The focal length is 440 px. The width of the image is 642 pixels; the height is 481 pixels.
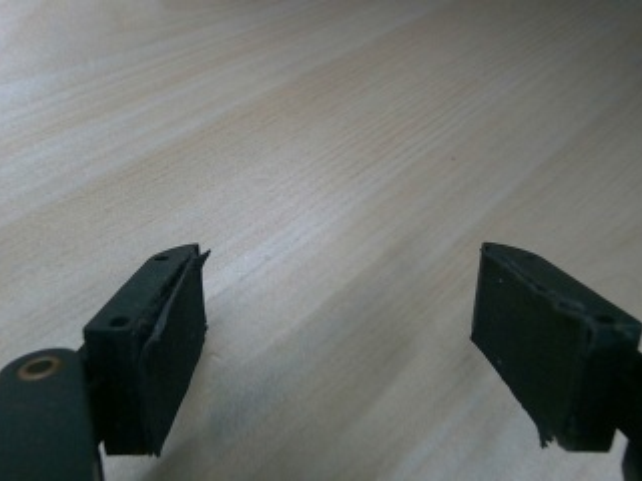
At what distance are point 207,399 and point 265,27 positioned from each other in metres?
0.137

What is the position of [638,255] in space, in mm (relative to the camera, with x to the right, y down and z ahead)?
(108, 5, 151)

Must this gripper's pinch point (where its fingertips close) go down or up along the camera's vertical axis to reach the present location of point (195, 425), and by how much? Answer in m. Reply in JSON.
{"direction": "down", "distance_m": 0.036}

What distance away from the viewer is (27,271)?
11.0cm

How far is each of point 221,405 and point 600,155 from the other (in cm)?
16.4

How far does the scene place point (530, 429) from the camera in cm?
11.7

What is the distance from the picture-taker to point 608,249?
0.492 feet

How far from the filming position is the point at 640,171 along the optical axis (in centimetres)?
17.0

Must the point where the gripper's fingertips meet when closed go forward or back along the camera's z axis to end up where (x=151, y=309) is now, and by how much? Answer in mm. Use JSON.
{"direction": "back", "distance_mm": 47}

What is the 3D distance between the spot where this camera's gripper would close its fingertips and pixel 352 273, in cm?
1.4

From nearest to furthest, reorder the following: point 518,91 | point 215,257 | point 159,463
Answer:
point 159,463, point 215,257, point 518,91

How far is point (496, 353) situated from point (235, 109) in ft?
0.362

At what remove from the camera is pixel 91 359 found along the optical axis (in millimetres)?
60

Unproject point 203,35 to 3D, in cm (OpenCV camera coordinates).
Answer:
(-4.4, -7.7, 16.0)

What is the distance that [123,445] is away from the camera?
0.063 metres

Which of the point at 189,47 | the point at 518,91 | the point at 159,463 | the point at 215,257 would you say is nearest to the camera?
the point at 159,463

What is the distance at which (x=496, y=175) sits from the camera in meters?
0.155

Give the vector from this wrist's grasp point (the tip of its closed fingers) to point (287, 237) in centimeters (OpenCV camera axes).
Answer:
(-1.6, -0.9, 1.5)

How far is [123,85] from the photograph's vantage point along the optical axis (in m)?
0.143

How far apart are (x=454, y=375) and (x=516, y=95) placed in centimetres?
11.9

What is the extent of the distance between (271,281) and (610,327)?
0.081 m

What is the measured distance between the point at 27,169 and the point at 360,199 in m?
0.099

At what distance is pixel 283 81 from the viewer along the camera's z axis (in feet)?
0.515

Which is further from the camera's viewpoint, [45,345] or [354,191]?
[354,191]

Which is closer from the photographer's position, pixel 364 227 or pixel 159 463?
pixel 159 463

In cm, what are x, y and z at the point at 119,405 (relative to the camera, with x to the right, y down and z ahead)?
(-2.9, 2.4, 6.1)
